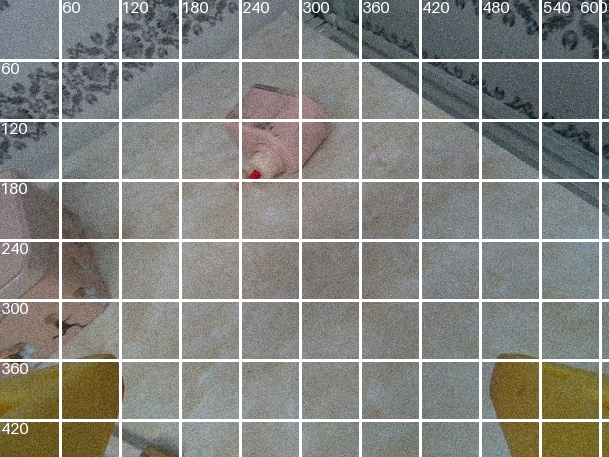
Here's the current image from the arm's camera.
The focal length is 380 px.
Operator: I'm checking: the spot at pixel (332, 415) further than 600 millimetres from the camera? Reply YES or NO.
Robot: NO
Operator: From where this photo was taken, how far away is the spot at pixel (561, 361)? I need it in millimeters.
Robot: 213 millimetres
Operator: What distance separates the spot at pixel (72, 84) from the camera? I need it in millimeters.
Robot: 502 millimetres
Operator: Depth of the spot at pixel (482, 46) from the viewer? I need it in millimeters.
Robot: 364 millimetres
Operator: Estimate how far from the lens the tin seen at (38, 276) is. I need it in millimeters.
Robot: 295 millimetres
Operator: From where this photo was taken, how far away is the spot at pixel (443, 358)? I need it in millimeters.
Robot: 235 millimetres
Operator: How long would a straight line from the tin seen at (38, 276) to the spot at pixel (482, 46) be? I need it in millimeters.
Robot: 450 millimetres
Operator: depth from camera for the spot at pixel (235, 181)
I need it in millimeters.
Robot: 377 millimetres
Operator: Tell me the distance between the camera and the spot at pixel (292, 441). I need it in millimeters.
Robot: 238 millimetres
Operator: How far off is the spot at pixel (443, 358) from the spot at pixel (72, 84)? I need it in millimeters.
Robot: 559 millimetres
